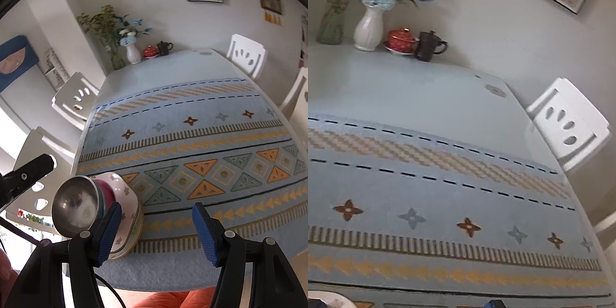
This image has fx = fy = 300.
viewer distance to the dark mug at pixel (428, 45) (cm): 105
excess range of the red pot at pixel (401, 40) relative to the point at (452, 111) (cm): 18
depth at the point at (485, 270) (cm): 44
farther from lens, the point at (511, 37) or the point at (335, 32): point at (511, 37)
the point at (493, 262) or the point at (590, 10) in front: point at (493, 262)
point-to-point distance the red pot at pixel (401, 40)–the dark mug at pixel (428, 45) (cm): 10
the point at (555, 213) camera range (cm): 65
